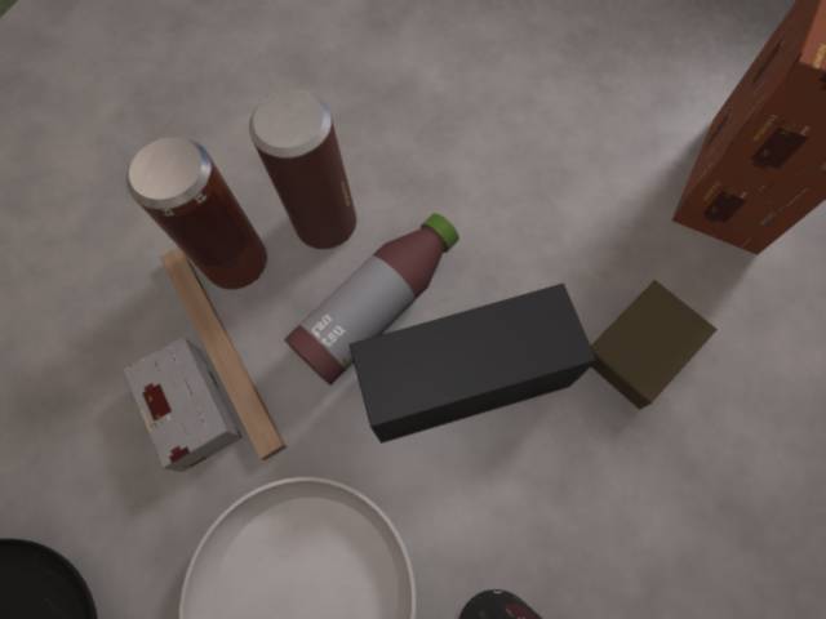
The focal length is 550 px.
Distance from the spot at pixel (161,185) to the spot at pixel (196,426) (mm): 163
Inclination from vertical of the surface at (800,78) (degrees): 0
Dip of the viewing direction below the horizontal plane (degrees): 69
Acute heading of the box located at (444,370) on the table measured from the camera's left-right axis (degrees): 16
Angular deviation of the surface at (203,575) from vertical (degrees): 26
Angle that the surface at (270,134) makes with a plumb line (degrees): 90
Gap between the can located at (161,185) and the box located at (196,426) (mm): 52
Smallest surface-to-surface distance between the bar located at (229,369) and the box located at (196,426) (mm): 6
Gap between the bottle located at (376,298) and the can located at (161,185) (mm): 65
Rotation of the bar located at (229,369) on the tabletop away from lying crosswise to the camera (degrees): 58
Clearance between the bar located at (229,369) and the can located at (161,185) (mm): 7
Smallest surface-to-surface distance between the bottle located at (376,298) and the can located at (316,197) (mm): 36
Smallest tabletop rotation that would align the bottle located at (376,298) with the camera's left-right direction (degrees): 47
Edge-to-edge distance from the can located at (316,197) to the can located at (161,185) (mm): 28
